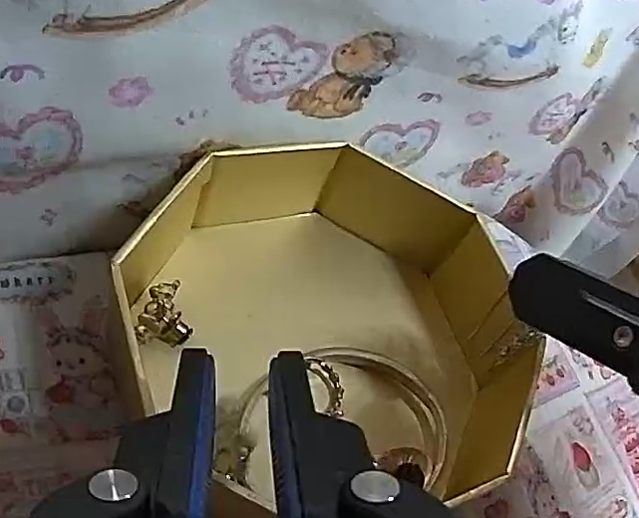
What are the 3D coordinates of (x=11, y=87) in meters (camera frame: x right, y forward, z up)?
(-0.072, 0.127, 0.040)

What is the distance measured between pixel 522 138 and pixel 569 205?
0.208 feet

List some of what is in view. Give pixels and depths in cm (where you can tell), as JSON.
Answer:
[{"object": "gold bangle", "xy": [398, 383]}, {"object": "gold octagonal jewelry box", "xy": [478, 273], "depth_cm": 20.7}]

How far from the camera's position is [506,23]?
174 mm

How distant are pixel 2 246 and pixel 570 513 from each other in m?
0.220

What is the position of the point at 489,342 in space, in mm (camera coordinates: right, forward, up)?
(59, 206, -29)

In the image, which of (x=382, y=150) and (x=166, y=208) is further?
(x=382, y=150)

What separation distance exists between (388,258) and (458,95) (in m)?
0.066

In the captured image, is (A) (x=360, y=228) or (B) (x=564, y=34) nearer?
(B) (x=564, y=34)

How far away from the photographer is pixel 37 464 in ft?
0.489

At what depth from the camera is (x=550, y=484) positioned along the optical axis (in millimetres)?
206

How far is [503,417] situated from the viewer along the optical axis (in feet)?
0.582

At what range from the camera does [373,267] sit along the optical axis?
22.8 cm

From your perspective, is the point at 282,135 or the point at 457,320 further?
the point at 457,320

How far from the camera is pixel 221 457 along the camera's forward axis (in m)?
0.167

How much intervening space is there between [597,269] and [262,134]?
293 mm

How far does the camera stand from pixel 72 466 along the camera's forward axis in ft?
0.504

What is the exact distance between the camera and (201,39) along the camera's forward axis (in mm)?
144
